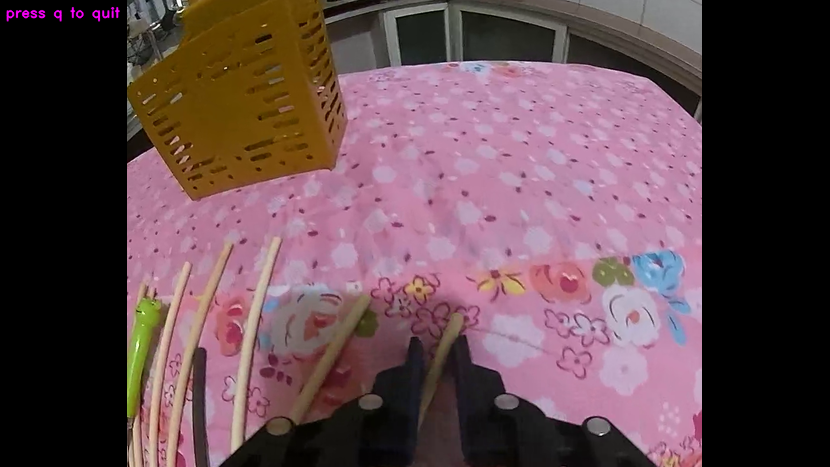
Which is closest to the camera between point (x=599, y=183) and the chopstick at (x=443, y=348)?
The chopstick at (x=443, y=348)
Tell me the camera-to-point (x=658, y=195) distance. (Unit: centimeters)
16.7 centimetres
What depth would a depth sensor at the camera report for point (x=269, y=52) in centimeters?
14.3 centimetres
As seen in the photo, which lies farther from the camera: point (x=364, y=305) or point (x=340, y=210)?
Point (x=340, y=210)
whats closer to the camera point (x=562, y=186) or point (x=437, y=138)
Point (x=562, y=186)
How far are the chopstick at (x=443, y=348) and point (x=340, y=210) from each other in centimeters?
10.4 centimetres
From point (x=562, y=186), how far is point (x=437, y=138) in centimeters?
9.7 centimetres
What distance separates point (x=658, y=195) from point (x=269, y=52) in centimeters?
27.8 centimetres
